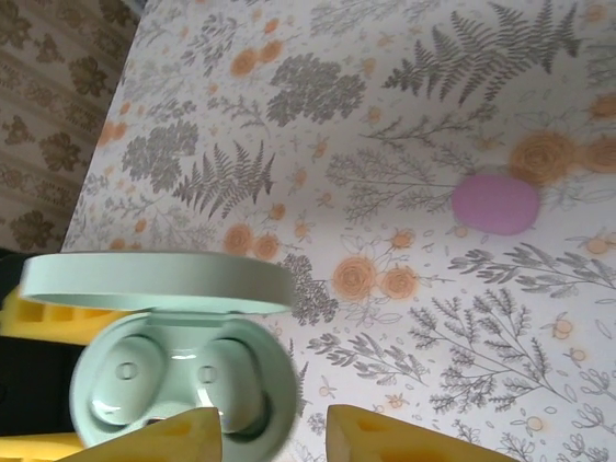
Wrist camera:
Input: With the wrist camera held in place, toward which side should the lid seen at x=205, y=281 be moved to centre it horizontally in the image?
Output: Right.
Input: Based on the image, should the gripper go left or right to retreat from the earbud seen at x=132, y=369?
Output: Right.
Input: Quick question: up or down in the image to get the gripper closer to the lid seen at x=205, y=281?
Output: Up.
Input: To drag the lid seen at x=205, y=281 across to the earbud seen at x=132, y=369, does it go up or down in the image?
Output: Down.
